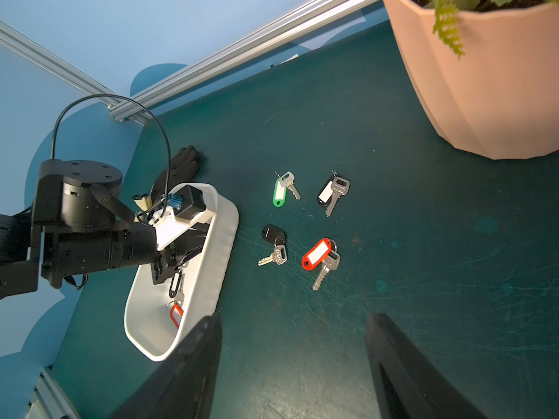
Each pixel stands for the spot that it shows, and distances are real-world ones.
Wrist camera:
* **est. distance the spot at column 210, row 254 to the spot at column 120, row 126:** 26.7 inches
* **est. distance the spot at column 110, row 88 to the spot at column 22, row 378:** 30.6 inches
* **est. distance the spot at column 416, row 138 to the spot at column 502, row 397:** 9.8 inches
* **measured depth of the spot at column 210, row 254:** 14.5 inches
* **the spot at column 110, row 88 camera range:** 29.5 inches
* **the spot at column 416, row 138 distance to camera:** 11.4 inches
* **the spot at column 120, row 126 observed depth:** 31.1 inches
